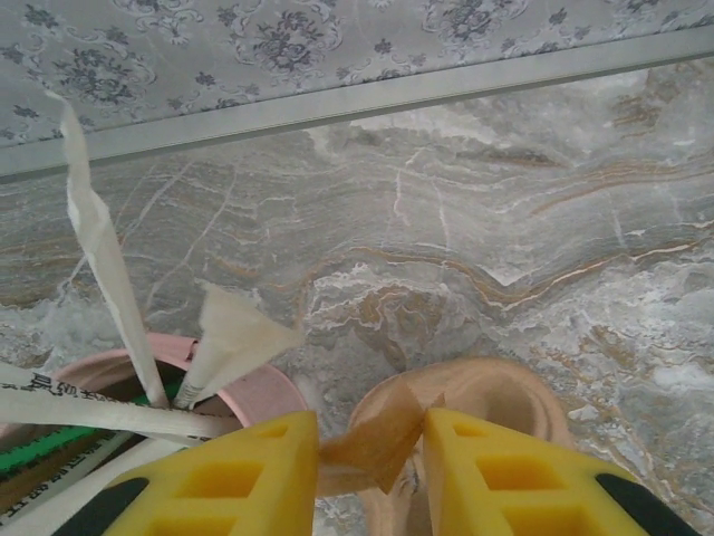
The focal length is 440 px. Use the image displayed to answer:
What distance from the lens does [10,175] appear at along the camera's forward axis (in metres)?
0.28

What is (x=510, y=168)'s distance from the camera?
0.28 meters

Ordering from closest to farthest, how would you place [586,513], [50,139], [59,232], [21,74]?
[586,513] < [21,74] < [59,232] < [50,139]

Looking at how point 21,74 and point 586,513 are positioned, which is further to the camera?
point 21,74

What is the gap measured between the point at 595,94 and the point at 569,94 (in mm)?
17

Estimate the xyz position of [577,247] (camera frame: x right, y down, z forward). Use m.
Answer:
(0.131, -0.013, 0.266)

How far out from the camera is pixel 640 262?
0.863 ft

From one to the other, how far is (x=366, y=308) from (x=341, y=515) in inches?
4.50

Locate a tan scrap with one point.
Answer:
[374,448]

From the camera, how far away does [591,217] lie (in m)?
0.27

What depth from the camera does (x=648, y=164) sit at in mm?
276

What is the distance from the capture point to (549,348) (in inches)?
9.99

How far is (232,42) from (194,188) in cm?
9.0

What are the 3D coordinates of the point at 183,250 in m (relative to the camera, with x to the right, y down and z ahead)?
(-0.111, -0.011, 0.271)

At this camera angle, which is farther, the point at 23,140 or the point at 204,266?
the point at 23,140

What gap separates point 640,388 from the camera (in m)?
0.25

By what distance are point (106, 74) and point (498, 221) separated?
0.25 m

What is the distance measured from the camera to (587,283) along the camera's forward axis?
261mm
